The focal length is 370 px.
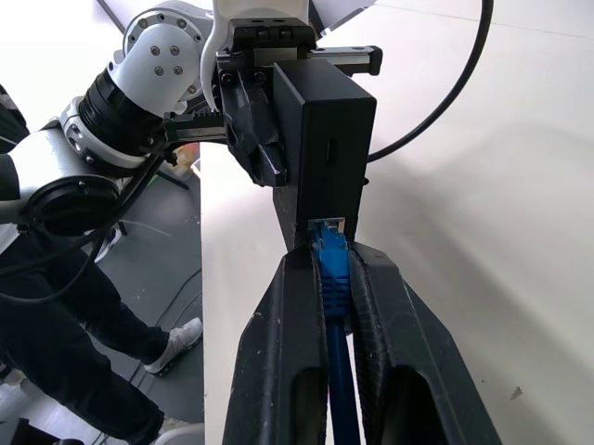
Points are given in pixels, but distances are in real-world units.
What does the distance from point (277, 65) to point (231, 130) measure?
29mm

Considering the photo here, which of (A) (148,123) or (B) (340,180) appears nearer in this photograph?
(B) (340,180)

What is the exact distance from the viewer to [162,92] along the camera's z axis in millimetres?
227

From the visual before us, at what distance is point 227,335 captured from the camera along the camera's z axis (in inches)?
11.20

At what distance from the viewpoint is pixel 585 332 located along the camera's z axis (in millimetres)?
176

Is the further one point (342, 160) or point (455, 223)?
point (455, 223)

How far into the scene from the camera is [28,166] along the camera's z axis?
0.247m

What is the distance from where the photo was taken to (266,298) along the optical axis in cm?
7.5

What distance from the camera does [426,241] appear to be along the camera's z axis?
0.254 metres

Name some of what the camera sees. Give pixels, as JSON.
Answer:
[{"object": "thin bright-blue Ethernet cable", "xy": [332, 278]}]

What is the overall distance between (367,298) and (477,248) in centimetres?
19.3

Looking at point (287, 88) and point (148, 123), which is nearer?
point (287, 88)

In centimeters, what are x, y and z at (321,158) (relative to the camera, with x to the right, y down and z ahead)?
(0.7, -1.6, 9.1)

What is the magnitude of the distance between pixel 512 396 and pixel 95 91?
0.293 metres

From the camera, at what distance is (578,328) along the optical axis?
7.00 inches

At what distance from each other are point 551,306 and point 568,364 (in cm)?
3.1

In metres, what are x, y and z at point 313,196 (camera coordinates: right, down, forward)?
(0.006, -0.007, 0.097)

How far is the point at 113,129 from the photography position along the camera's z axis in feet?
0.788
